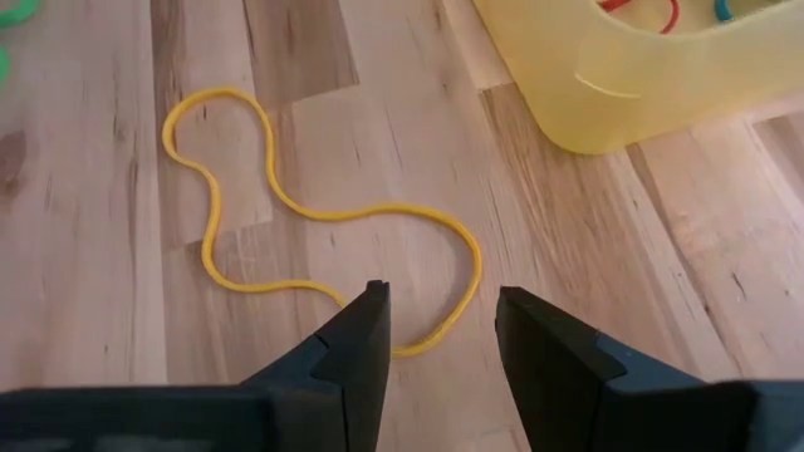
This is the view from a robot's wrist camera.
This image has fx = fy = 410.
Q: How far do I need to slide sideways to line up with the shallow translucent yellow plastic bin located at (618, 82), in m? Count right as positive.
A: +0.041
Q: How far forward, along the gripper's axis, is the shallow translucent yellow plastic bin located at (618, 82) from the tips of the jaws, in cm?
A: 1.1
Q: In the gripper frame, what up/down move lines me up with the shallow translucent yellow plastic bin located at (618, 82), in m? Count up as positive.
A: +0.055
